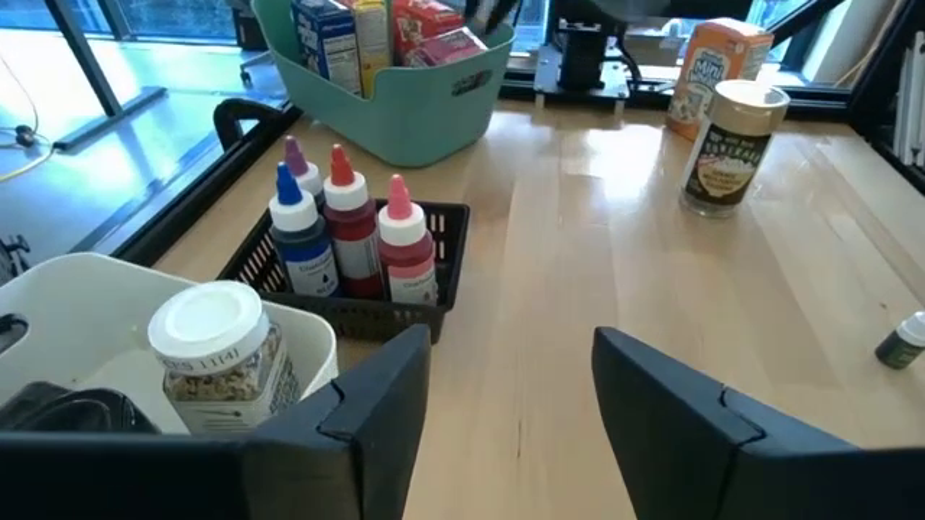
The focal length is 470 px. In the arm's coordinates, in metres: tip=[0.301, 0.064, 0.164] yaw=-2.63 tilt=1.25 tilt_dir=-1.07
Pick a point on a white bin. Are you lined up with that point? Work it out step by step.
White bin: at (88, 298)
Going straight down, the gripper lands: below the picture
Offset right in the picture ≈ -0.240 m
Offset up in the picture ≈ 0.135 m
Picture right, in the arm's axes = (cos(yaw), sin(yaw)) = (cos(-2.63), sin(-2.63)) = (-0.872, -0.490)
Picture up, in the arm's axes = (-sin(yaw), cos(yaw)) = (0.490, -0.872)
Move = offset right * picture right + offset up * picture up = -0.240 * (-0.872, -0.490) + 0.135 * (0.490, -0.872) = (0.275, 0.000) m
New position = tip + move = (0.301, 0.064) + (0.275, 0.000) = (0.576, 0.064) m
Length of the move = sqrt(0.275^2 + 0.000^2) = 0.275 m
Lined up (within 0.02 m)? 0.275 >= 0.02, so no
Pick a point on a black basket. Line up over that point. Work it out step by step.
Black basket: at (362, 318)
Going straight down, the gripper lands: below the picture
Offset right in the picture ≈ -0.077 m
Offset up in the picture ≈ 0.143 m
Picture right, in the arm's axes = (cos(yaw), sin(yaw)) = (cos(-2.63), sin(-2.63)) = (-0.872, -0.490)
Picture up, in the arm's axes = (-sin(yaw), cos(yaw)) = (0.490, -0.872)
Move = offset right * picture right + offset up * picture up = -0.077 * (-0.872, -0.490) + 0.143 * (0.490, -0.872) = (0.137, -0.087) m
New position = tip + move = (0.301, 0.064) + (0.137, -0.087) = (0.438, -0.023) m
Length of the move = sqrt(0.137^2 + (-0.087)^2) = 0.162 m
Lined up already (within 0.02 m)? 0.162 >= 0.02, so no
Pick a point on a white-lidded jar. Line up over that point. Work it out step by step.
White-lidded jar: at (217, 341)
Going straight down, the gripper lands: below the picture
Offset right in the picture ≈ -0.109 m
Offset up in the picture ≈ 0.052 m
Picture right, in the arm's axes = (cos(yaw), sin(yaw)) = (cos(-2.63), sin(-2.63)) = (-0.872, -0.490)
Picture up, in the arm's axes = (-sin(yaw), cos(yaw)) = (0.490, -0.872)
Move = offset right * picture right + offset up * picture up = -0.109 * (-0.872, -0.490) + 0.052 * (0.490, -0.872) = (0.121, 0.008) m
New position = tip + move = (0.301, 0.064) + (0.121, 0.008) = (0.422, 0.072) m
Length of the move = sqrt(0.121^2 + 0.008^2) = 0.121 m
Lined up already (within 0.02 m)? 0.121 >= 0.02, so no
